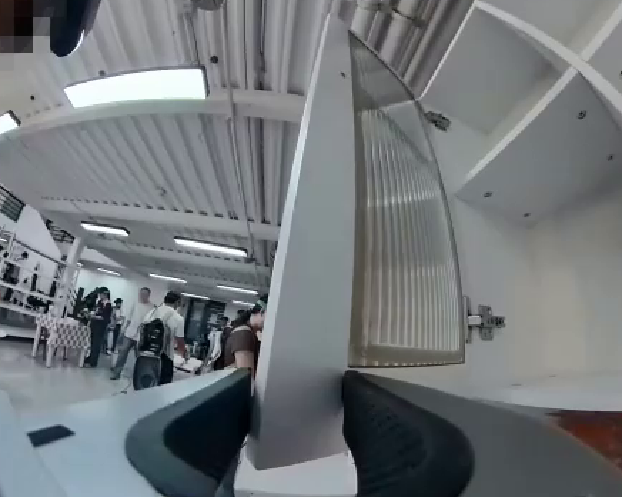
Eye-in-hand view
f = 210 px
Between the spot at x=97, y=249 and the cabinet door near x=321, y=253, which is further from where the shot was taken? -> In terms of distance to the camera, between the cabinet door near x=321, y=253 and the spot at x=97, y=249 the larger belongs to the spot at x=97, y=249.
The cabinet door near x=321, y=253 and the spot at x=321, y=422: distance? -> The real-world distance between the cabinet door near x=321, y=253 and the spot at x=321, y=422 is approximately 0.08 m.
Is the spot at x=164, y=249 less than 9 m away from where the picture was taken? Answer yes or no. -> yes
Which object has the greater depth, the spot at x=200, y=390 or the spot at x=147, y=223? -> In this photo, of the spot at x=200, y=390 and the spot at x=147, y=223, the more distant one is the spot at x=147, y=223.
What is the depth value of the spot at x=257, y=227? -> The spot at x=257, y=227 appears at a camera distance of 3.14 m.
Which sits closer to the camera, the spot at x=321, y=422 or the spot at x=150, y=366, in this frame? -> The nearer to the camera, of the spot at x=321, y=422 and the spot at x=150, y=366, is the spot at x=321, y=422.
